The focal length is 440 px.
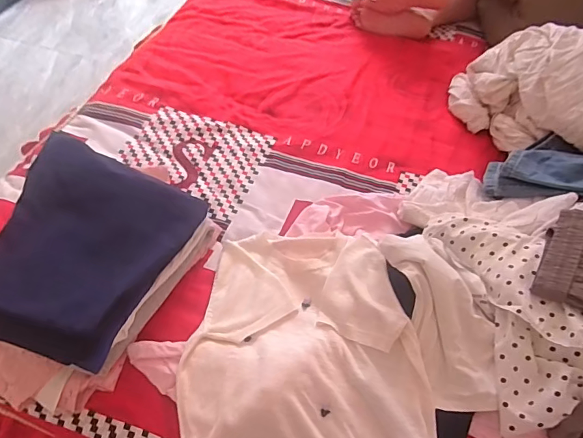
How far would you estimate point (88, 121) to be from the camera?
1.063 m

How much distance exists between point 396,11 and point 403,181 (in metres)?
0.629

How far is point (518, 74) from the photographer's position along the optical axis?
1.034m

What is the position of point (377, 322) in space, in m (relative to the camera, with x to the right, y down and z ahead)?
(0.137, 0.166, 0.676)

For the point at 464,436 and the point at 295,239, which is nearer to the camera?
the point at 464,436

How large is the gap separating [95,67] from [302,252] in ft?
5.683

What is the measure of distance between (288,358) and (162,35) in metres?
1.034

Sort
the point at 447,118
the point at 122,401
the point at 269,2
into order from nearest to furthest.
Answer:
the point at 122,401 → the point at 447,118 → the point at 269,2

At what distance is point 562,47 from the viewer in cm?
97.5

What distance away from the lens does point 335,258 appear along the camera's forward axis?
2.576ft

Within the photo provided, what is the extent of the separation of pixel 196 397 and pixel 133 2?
2318 millimetres

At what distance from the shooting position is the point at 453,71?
128.3cm

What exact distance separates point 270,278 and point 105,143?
19.98 inches

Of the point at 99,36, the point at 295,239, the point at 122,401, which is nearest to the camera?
the point at 122,401

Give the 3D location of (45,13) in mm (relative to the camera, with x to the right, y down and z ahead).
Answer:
(-1235, -1014, 2369)

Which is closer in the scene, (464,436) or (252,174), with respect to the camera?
(464,436)

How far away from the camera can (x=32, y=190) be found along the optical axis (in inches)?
28.74

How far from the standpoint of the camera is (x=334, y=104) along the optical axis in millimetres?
1145

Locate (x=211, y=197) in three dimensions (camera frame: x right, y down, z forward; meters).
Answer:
(-0.167, -0.041, 0.926)

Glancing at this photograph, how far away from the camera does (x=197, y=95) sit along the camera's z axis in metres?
1.127

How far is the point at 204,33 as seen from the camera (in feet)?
4.273

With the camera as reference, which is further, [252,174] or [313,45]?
[313,45]

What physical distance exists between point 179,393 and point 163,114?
68.2cm
